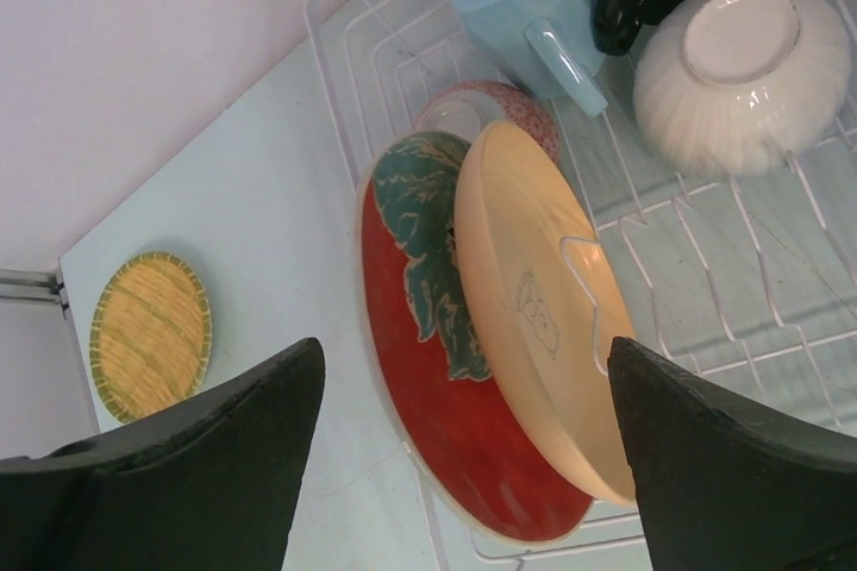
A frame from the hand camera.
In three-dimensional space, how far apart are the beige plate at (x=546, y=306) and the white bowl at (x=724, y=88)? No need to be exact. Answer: About 6 inches.
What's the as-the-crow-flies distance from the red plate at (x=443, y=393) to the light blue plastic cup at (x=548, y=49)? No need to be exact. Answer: 8 inches
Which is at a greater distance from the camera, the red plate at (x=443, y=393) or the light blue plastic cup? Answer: The more distant is the light blue plastic cup.
